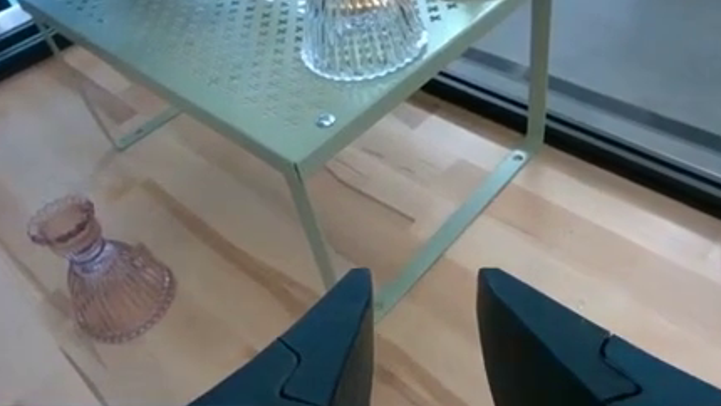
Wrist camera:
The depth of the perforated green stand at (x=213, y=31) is 336 millimetres.
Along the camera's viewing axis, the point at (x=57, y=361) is 371 millimetres out.
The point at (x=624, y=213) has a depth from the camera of 383 millimetres.
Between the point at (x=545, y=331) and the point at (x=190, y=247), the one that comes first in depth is the point at (x=545, y=331).
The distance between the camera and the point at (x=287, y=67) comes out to 296 millimetres.
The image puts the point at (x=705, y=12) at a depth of 1984 millimetres.
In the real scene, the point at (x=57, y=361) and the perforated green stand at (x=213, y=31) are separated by 242 millimetres, point to point.
